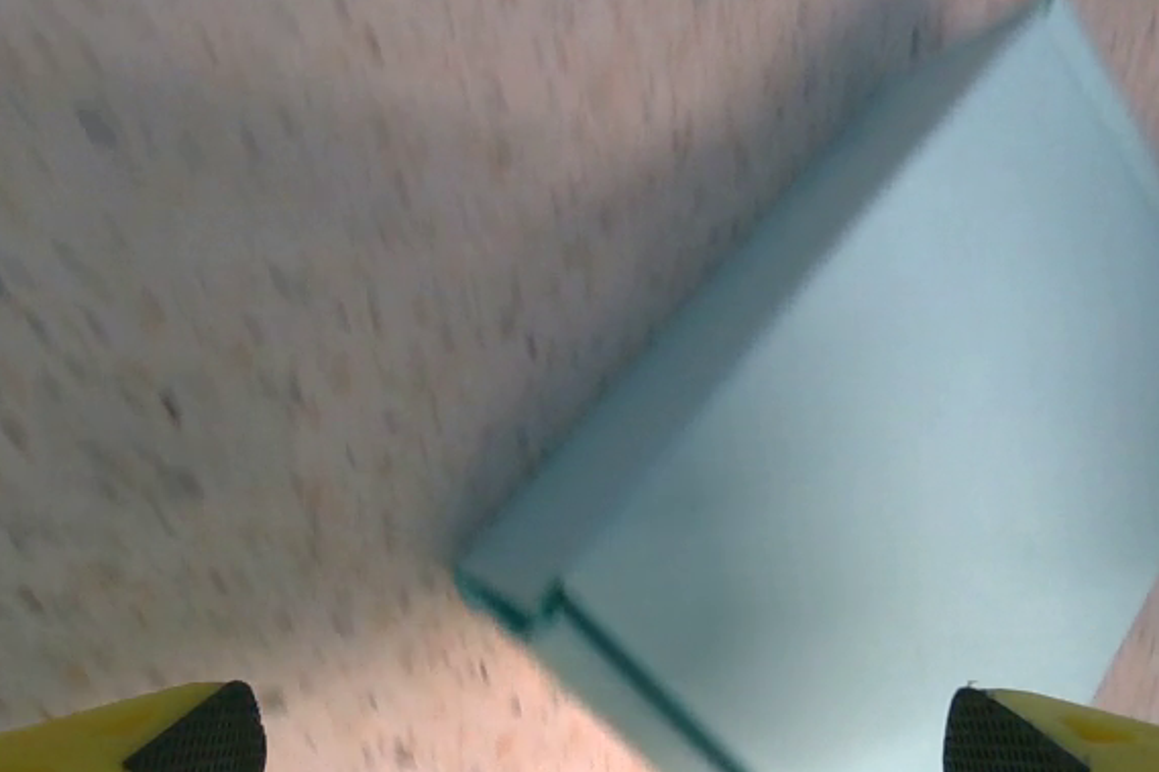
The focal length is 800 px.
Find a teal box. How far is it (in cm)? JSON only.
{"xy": [903, 467], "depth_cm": 13.1}
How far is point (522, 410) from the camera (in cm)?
14.5
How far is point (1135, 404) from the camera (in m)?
0.157
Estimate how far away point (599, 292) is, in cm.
15.2
